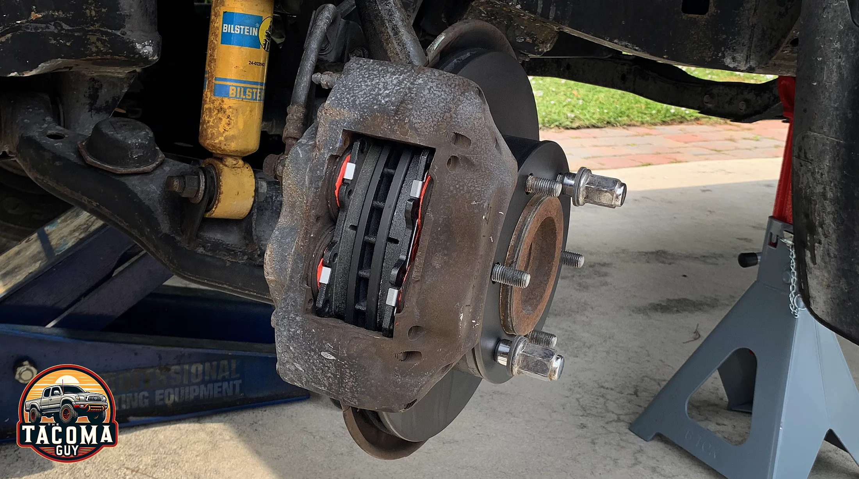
How far into the scene is the brake rotor seen at x=522, y=130, counting from the camera? Reply in plain English.
=> Depth: 35.1 in.
The brake rotor seen at x=522, y=130, the chrome lug nut seen at x=593, y=189: bigger? Reply in plain English.
=> the brake rotor
What's the range from the camera to the chrome lug nut seen at x=593, y=189? Reply in plain English.
=> About 31.7 in.
